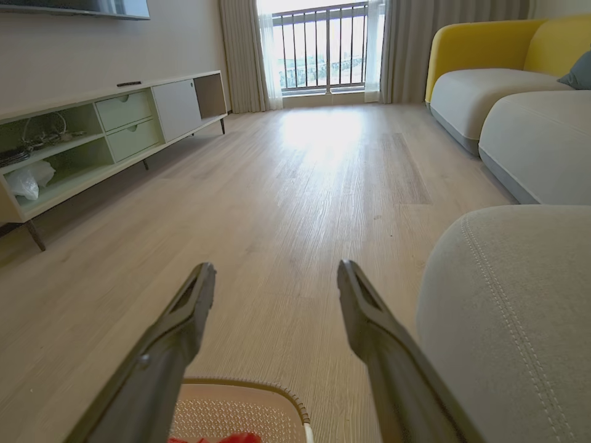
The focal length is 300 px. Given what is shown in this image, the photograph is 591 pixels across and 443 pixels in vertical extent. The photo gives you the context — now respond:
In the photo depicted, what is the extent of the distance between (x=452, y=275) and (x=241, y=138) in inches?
86.94

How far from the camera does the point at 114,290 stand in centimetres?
90.4

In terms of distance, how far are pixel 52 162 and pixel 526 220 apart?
1.756 metres

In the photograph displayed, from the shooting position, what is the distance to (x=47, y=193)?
3.849ft

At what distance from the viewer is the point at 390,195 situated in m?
1.317

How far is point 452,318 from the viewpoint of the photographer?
42.6 centimetres

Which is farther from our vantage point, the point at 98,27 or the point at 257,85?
the point at 257,85

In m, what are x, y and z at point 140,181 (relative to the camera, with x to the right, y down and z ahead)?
(-0.924, -0.235, 1.763)

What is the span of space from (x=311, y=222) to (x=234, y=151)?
1167 millimetres

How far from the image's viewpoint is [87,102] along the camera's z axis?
49.26 inches

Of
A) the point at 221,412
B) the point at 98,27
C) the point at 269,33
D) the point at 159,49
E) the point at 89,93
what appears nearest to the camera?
the point at 221,412

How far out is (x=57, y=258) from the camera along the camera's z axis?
109.3 centimetres

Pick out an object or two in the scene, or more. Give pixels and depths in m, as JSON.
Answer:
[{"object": "low TV cabinet", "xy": [63, 143], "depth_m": 1.228}, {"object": "balcony door", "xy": [323, 50], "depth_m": 3.263}]

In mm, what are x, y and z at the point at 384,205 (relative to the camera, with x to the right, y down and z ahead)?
(351, -63, 1251)

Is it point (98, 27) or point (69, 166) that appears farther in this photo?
point (98, 27)

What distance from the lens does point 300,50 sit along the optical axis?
10.819ft

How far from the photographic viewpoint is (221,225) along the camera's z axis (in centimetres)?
121.1

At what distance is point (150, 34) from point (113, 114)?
44.07 inches
